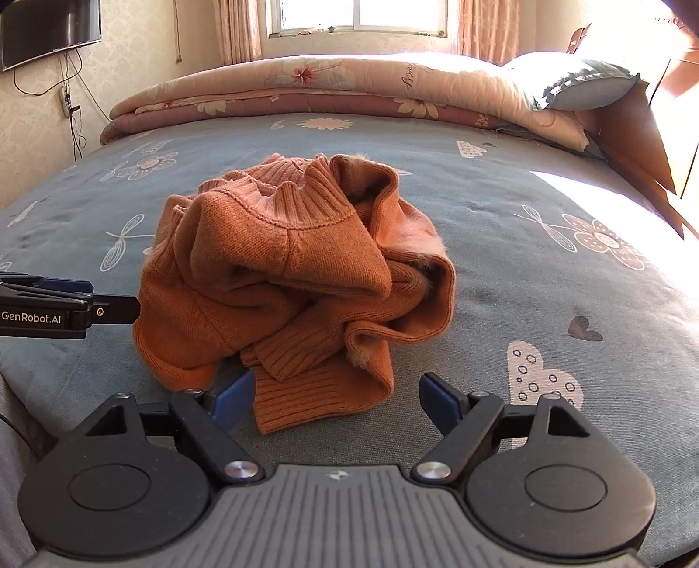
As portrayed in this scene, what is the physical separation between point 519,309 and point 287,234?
224 millimetres

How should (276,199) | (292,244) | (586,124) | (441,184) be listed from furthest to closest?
(586,124) → (441,184) → (276,199) → (292,244)

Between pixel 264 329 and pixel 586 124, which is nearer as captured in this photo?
pixel 264 329

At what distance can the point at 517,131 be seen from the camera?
0.790m

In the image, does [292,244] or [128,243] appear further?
[128,243]

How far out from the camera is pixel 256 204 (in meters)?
0.182

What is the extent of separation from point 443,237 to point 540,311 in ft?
0.467

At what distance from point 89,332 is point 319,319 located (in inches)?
9.89

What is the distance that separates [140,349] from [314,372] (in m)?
0.126

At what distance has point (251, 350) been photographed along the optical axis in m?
0.226

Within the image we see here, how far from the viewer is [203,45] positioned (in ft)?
6.328

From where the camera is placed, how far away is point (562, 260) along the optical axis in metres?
0.326

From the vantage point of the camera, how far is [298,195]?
19.8 cm

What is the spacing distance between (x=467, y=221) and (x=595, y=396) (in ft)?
0.878

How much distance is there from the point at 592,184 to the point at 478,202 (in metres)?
0.409

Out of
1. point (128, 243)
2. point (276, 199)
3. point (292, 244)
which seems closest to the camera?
point (292, 244)

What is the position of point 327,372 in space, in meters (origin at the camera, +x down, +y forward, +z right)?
(0.049, 0.224, -0.007)

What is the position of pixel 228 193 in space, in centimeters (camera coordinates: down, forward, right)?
(-6.0, 16.7, -6.1)

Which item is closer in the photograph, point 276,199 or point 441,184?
point 276,199

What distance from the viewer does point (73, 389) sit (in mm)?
217

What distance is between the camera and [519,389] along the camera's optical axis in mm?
213

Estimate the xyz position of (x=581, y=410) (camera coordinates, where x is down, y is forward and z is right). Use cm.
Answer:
(8.5, 19.0, 18.9)

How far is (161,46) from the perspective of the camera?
164.5 centimetres
